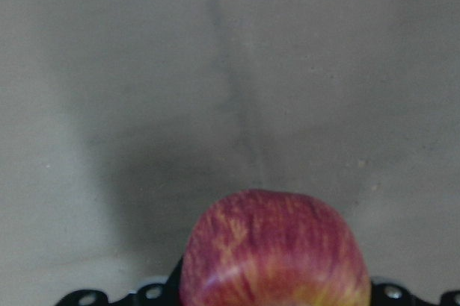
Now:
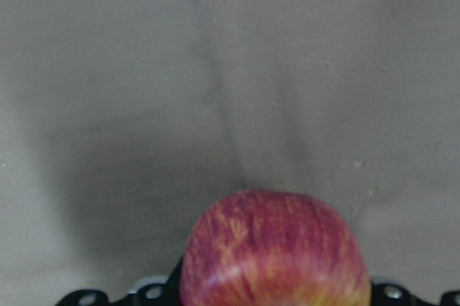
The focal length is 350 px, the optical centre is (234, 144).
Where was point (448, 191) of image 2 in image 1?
[444, 187]
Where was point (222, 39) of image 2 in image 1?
[240, 54]
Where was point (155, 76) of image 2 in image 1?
[181, 87]
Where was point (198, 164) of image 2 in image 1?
[218, 164]
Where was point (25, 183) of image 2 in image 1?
[66, 182]
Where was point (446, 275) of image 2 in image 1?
[445, 264]
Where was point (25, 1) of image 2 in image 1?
[71, 25]
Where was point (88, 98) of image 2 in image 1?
[123, 106]
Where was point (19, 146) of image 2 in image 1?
[61, 149]
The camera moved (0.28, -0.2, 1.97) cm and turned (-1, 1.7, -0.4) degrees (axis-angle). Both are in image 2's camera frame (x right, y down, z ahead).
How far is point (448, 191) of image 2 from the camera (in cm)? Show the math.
Match in image 1: (444, 187)
Lens distortion: small
Without the rotation = (444, 187) rotated by (1, -1.7, 0.4) degrees = (429, 182)
Shift in x = 429 - 448 = -19 px
Pixels from centre = 429 - 234 = 195 px
Depth = (focal length * move right - pixels from centre * move ahead) / shift = (350 * 0.28 - 195 * 1.97) / (-19) = (98 - 384.15) / (-19) = -286.15 / (-19) = 15.1 cm
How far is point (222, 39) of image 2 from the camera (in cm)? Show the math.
Match in image 1: (240, 54)
Lens distortion: small
Without the rotation = (240, 54) rotated by (1, -1.7, 0.4) degrees = (230, 47)
Shift in x = 230 - 222 = 8 px, too small to triangulate
Depth: about 13.7 cm
